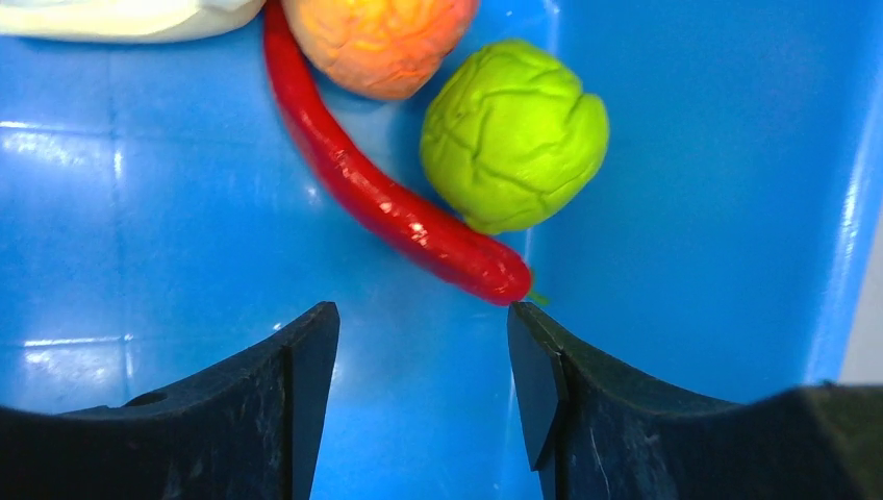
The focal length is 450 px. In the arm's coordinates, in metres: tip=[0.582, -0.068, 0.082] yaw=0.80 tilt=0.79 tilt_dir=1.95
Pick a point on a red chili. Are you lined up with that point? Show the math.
Red chili: at (461, 254)
Where the gripper would land if lowered straight down: (378, 274)
Offset right in the picture: about 0.026 m
Offset up in the picture: about 0.012 m
Picture right, in the arm's axes = (cos(yaw), sin(yaw)) = (cos(0.80), sin(0.80)) = (0.697, 0.717)
Picture up, in the arm's axes = (-sin(yaw), cos(yaw)) = (-0.717, 0.697)
Move = offset right * picture right + offset up * picture up = 0.026 * (0.697, 0.717) + 0.012 * (-0.717, 0.697) = (0.010, 0.027) m
Goal = tip + move = (0.582, -0.068) + (0.010, 0.027) = (0.592, -0.041) m
Distance to move = sqrt(0.010^2 + 0.027^2) = 0.029 m
Lined up (within 0.02 m)? 0.029 >= 0.02, so no
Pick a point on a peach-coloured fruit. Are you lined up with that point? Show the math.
Peach-coloured fruit: at (375, 42)
Where the gripper would land if lowered straight down: (378, 274)
Offset right in the picture: about -0.014 m
Offset up in the picture: about 0.083 m
Picture right, in the arm's axes = (cos(yaw), sin(yaw)) = (cos(0.80), sin(0.80)) = (0.697, 0.717)
Picture up, in the arm's axes = (-sin(yaw), cos(yaw)) = (-0.717, 0.697)
Move = offset right * picture right + offset up * picture up = -0.014 * (0.697, 0.717) + 0.083 * (-0.717, 0.697) = (-0.069, 0.048) m
Goal = tip + move = (0.582, -0.068) + (-0.069, 0.048) = (0.513, -0.020) m
Distance to move = sqrt((-0.069)^2 + 0.048^2) = 0.084 m
Lined up (within 0.02 m)? 0.084 >= 0.02, so no
